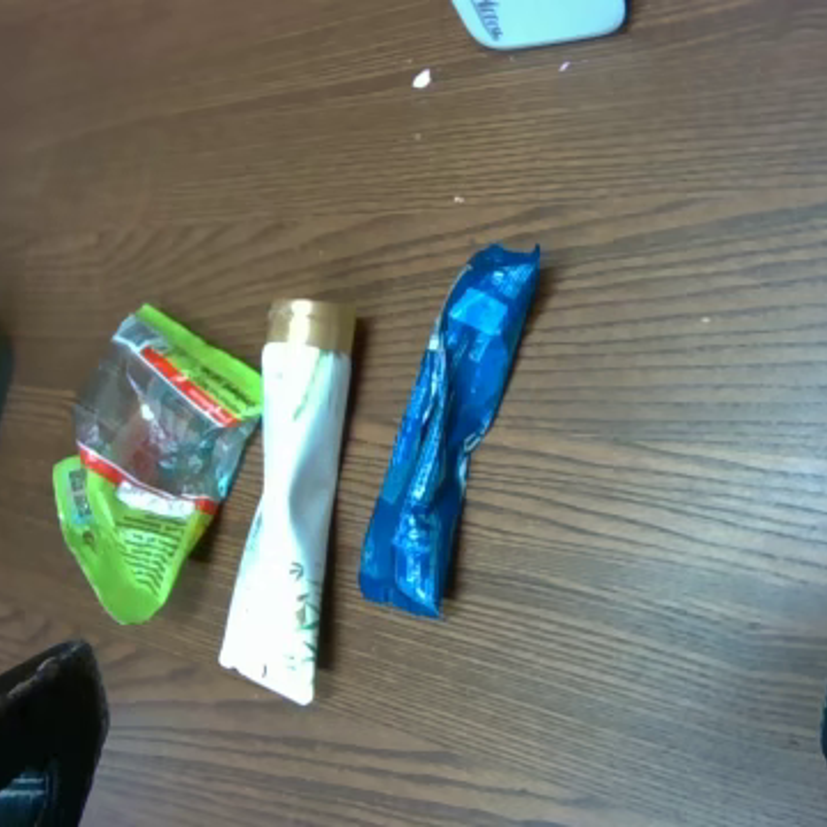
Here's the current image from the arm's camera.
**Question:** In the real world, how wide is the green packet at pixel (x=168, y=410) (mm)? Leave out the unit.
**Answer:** 97

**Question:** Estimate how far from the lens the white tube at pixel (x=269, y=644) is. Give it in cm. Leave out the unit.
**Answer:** 39.8

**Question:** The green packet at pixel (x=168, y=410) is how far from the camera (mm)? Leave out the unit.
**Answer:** 454

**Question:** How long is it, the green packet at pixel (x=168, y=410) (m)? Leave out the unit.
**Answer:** 0.153

